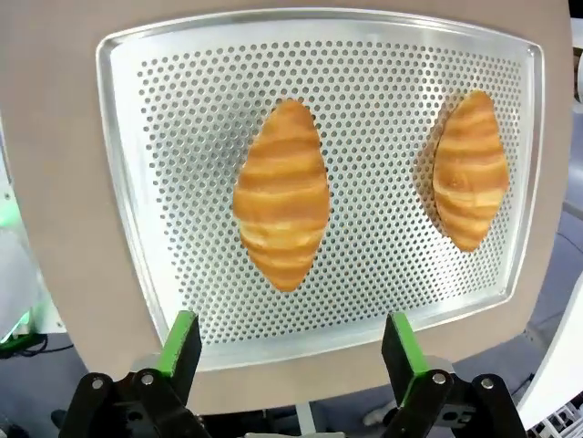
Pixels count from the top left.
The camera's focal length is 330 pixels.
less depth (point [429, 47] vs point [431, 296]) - point [429, 47]
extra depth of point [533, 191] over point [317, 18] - 3.3 inches
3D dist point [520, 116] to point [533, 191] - 3.3 inches
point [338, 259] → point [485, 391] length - 8.5 inches
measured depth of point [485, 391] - 3.1 inches
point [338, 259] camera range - 11.5 inches
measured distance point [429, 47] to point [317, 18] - 3.9 inches
